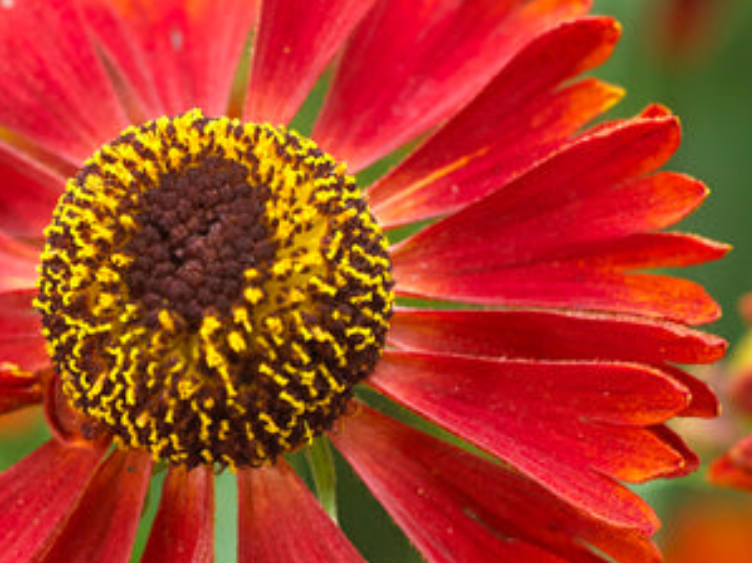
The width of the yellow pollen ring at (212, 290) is 1.9 centimeters.
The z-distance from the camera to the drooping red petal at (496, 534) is 19.8 centimeters.
